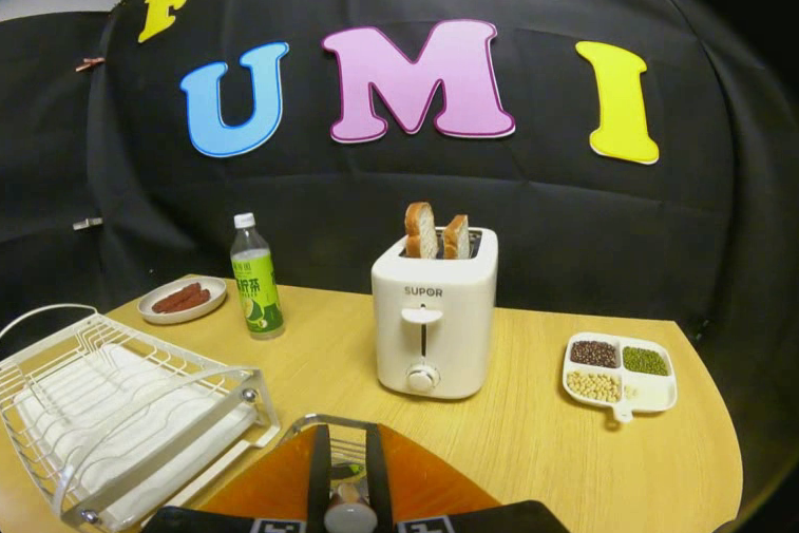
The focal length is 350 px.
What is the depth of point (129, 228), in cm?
87.4
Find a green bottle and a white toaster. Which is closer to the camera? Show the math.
Green bottle: pixel (251, 257), depth ≈ 45.9 cm
White toaster: pixel (430, 290), depth ≈ 29.4 cm
Compare the depths: 29.4 < 45.9
Answer: white toaster
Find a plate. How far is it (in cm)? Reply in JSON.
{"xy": [213, 283], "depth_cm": 72.3}
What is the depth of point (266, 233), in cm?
73.0
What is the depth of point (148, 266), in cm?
93.9
